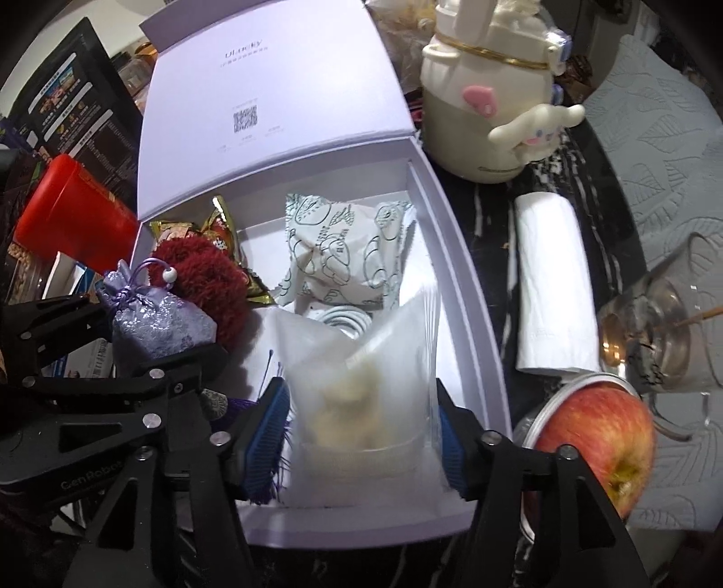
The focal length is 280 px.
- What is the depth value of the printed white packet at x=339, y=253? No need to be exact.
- 15 centimetres.
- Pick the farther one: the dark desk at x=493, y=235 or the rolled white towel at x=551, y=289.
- The dark desk.
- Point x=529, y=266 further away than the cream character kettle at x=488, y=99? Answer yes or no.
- Yes.
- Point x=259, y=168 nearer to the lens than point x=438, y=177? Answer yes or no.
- Yes.
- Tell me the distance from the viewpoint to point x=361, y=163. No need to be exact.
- 17 centimetres.
